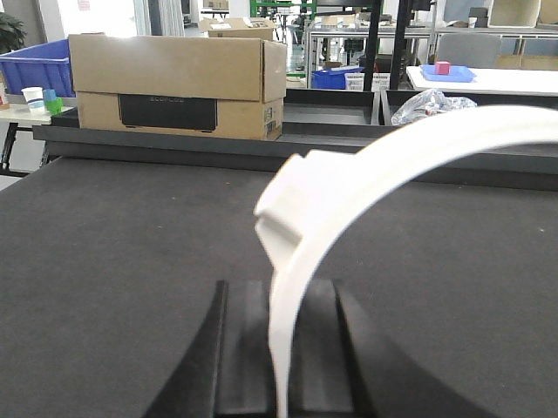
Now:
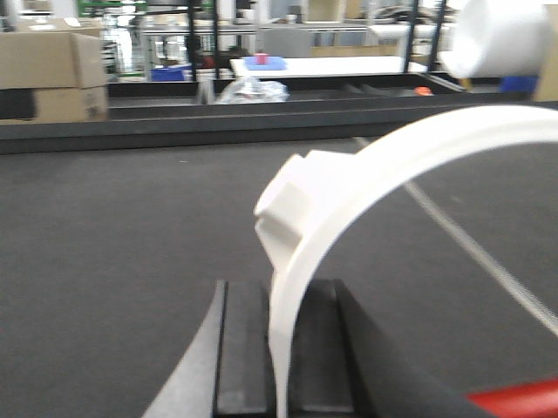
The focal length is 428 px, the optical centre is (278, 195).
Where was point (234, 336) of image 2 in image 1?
moved
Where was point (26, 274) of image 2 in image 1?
[2, 316]
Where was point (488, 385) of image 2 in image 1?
out of view
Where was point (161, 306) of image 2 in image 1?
[150, 365]
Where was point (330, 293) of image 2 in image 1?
on the gripper
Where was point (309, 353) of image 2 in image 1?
on the gripper
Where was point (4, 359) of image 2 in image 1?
out of view
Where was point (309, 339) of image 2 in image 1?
on the gripper
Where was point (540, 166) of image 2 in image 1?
out of view
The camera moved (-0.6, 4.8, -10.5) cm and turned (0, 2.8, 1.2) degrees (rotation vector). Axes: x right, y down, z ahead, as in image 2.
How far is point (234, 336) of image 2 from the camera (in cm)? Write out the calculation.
In image 1: it moved, so can't triangulate
Depth: about 8.8 cm
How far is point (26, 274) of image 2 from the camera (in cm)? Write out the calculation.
In image 1: (2, 316)
Lens distortion: small
Without the rotation = (2, 316) rotated by (0, -2.8, -1.2) degrees = (-26, 326)
Parallax in x = -26 - 26 = -52 px
Pixels from centre = -26 - 278 = -304 px
Depth = (focal length * move right - pixels from centre * move ahead) / parallax = (428 * (-0.6) - (-304) * (-10.5)) / (-52) = (-256.8 - 3192) / (-52) = -3448.8 / (-52) = 66.3 cm
